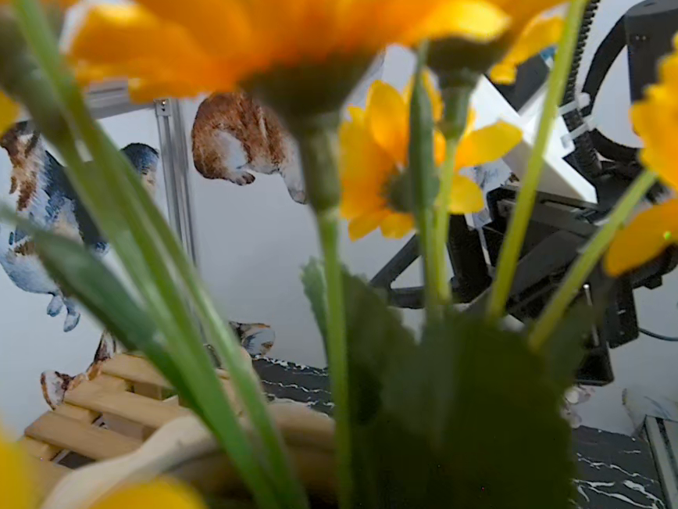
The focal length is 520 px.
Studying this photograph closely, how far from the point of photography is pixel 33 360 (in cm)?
63.9

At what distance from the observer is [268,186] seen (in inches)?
33.07

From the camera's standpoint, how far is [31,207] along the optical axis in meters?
0.622

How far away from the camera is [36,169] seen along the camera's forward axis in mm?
625

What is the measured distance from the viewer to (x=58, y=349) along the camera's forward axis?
0.677 metres

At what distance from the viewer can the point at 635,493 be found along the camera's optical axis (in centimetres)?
63.0

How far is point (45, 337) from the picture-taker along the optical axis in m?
0.654

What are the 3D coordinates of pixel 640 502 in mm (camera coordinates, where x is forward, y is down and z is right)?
(617, 265, 338)

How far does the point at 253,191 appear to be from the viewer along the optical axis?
85.2cm

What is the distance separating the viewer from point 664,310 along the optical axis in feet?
2.346
